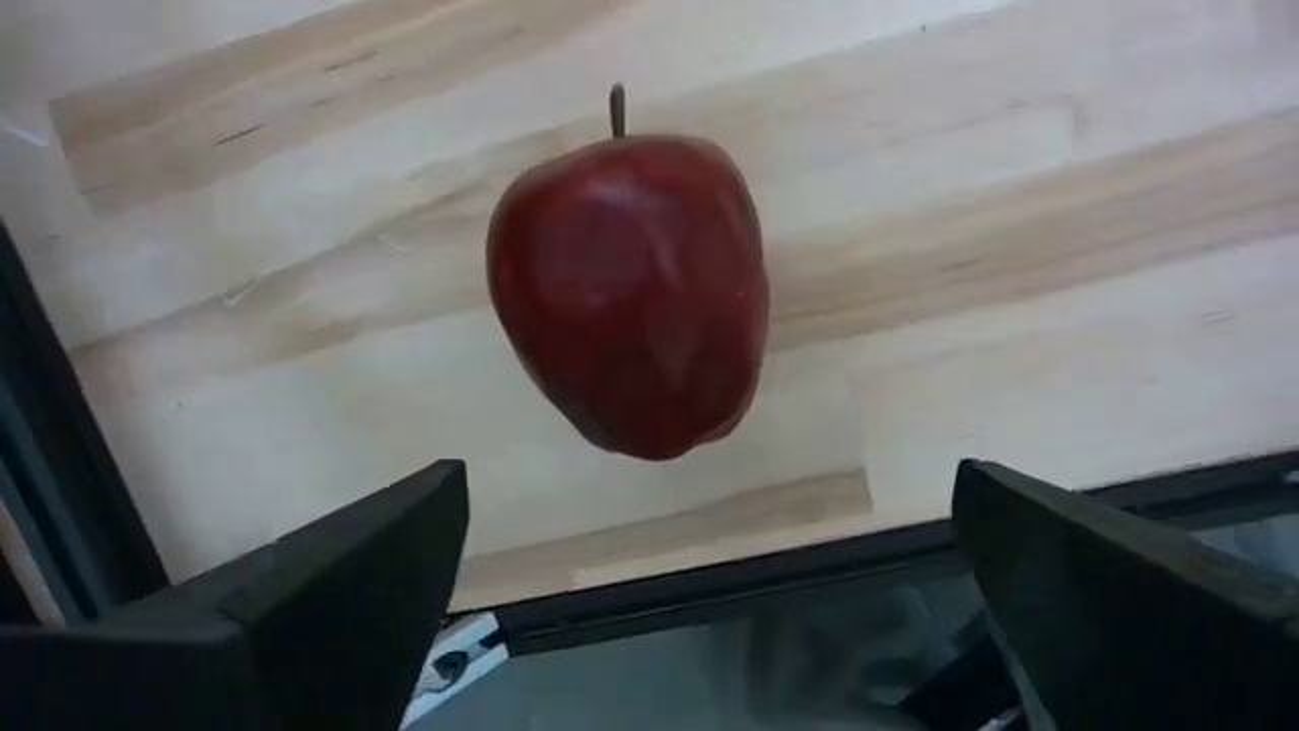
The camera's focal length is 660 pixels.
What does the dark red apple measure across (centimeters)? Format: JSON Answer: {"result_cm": 7.3}
